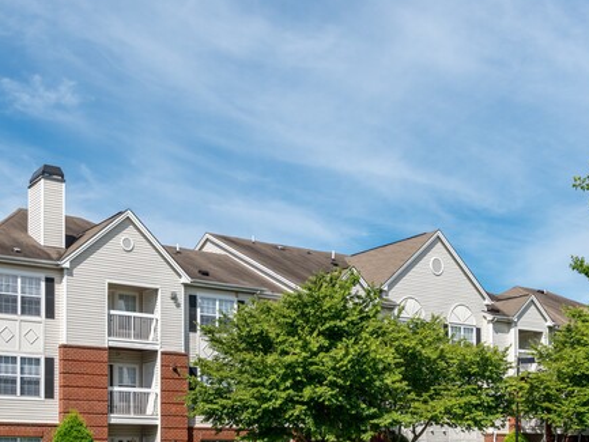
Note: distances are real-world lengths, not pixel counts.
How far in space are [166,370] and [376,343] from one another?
386 inches

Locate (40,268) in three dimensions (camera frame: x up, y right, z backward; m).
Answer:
(-1.78, -9.53, -40.11)

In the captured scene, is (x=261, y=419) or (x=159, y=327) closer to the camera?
(x=261, y=419)

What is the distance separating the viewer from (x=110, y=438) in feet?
140

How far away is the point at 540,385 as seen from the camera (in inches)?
1974

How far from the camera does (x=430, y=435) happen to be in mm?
51320

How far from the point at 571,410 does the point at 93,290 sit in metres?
22.0

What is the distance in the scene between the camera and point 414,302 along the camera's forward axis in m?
51.2

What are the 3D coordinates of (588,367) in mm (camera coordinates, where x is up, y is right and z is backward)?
(-6603, 13192, -48602)

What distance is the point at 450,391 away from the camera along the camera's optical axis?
4313 centimetres

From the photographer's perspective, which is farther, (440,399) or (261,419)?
(440,399)

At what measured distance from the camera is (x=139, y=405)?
41.8 meters

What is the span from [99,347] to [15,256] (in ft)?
15.7

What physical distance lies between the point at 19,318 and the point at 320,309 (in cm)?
1128

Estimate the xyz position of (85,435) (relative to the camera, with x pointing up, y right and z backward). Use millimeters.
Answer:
(-7811, -7612, -38813)

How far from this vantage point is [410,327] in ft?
148

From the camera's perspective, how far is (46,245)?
41505 millimetres

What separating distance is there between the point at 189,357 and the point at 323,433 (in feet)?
31.1

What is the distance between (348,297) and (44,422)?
12.1m

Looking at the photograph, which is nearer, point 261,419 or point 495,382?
point 261,419

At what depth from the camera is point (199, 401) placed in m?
37.3
